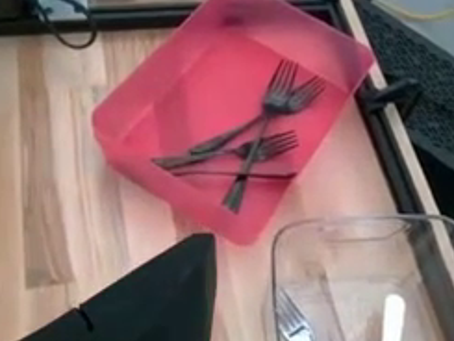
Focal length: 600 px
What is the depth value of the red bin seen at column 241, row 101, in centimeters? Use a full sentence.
In this image, the depth of the red bin seen at column 241, row 101 is roughly 65.6 centimeters.
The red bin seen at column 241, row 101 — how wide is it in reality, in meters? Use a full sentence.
The breadth of the red bin seen at column 241, row 101 is about 0.190 meters.
